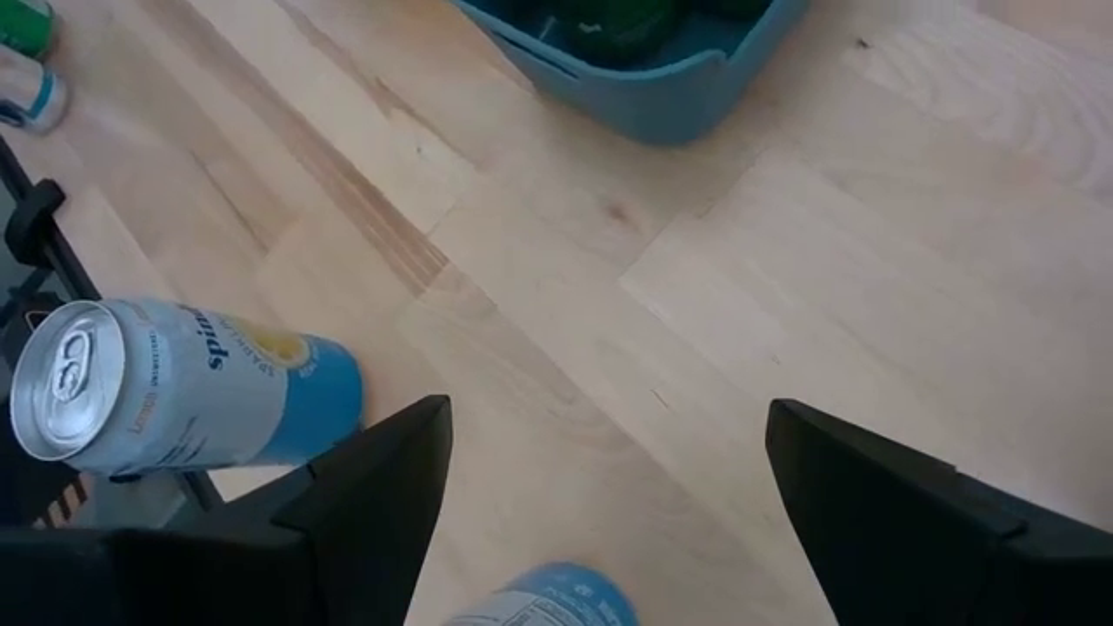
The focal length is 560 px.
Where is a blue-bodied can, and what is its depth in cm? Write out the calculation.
Location: (160, 385)
Endpoints: (186, 306), (186, 470)
Size in pixels = 470 - 306 = 164 px
Real size ≈ 6.1 cm
Depth = focal length · real size / size in pixels = 560 · 6.1 / 164 = 20.8 cm
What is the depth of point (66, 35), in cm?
44.7
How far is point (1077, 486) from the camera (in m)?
0.196
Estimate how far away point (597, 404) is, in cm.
25.6
